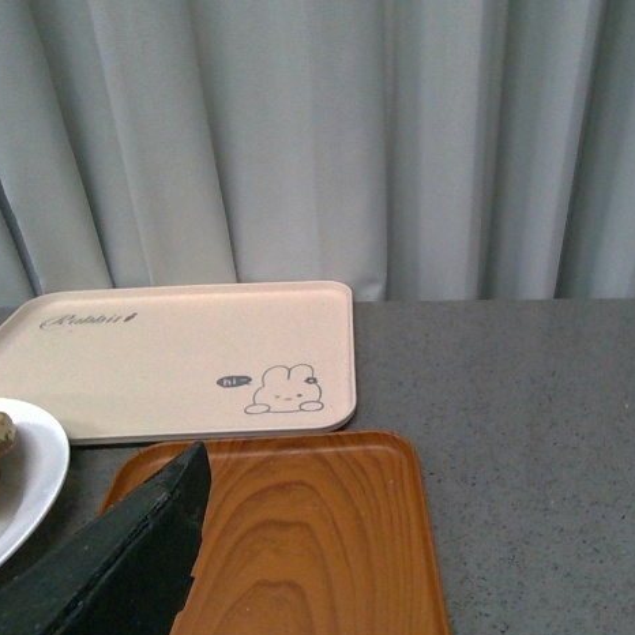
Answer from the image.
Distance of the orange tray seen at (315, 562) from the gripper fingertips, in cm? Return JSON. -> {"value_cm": 27.5}
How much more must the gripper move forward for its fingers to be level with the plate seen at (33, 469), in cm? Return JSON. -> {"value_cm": 21.5}
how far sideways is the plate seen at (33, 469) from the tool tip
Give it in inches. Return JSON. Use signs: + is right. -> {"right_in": -10.3}
